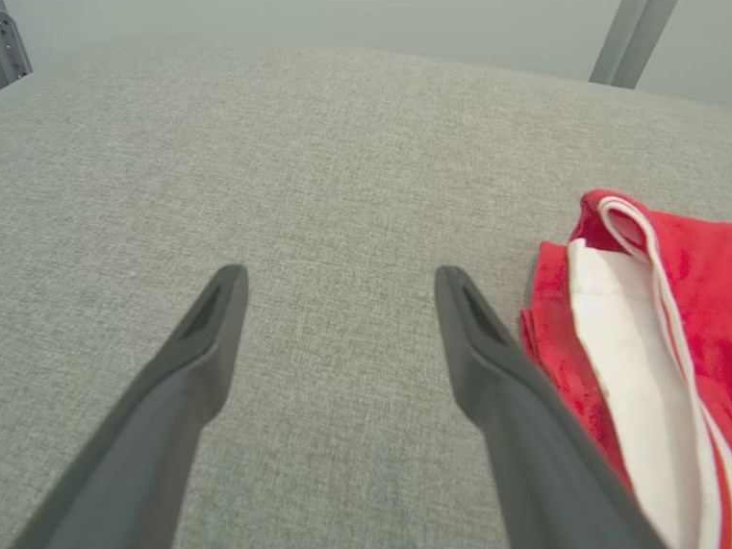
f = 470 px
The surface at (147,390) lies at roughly 72 mm from the camera.
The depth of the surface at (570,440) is 68 mm.
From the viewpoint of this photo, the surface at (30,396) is 151 mm away.
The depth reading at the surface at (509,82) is 361 mm.
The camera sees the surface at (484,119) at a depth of 302 mm.
